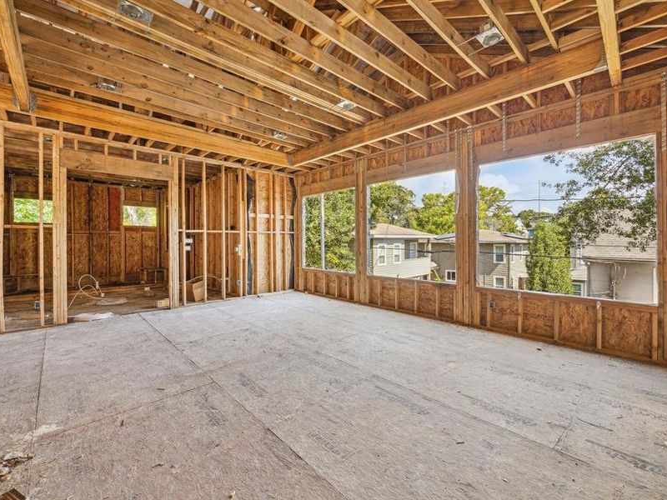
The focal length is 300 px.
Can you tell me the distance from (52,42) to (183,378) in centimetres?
418

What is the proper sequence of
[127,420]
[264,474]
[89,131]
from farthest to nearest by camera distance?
[89,131], [127,420], [264,474]

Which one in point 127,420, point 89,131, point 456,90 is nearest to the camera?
point 127,420

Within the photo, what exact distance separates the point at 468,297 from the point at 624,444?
130 inches

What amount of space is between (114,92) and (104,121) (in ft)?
4.00

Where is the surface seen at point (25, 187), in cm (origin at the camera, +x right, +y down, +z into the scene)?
(-967, -194, 929)

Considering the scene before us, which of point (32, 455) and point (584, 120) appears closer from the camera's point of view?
point (32, 455)

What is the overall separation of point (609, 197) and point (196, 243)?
1148 cm

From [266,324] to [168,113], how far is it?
424 centimetres

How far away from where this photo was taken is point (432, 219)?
728 inches

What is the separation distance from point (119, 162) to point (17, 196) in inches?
230

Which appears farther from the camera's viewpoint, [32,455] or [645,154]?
[645,154]

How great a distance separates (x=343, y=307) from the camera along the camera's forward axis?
703 centimetres

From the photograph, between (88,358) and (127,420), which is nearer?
(127,420)

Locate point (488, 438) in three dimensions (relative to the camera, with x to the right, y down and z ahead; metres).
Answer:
(1.22, 1.48, 2.35)

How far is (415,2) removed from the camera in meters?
2.91

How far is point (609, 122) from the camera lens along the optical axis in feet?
13.8

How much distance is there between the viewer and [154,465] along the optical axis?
2037 mm

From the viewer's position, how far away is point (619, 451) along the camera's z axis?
2.22 metres

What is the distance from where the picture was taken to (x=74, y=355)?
4.07 m

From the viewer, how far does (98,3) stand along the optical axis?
2.85 meters

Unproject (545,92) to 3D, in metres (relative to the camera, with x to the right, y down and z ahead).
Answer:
(3.34, -2.48, 4.74)

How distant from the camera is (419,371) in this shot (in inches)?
141
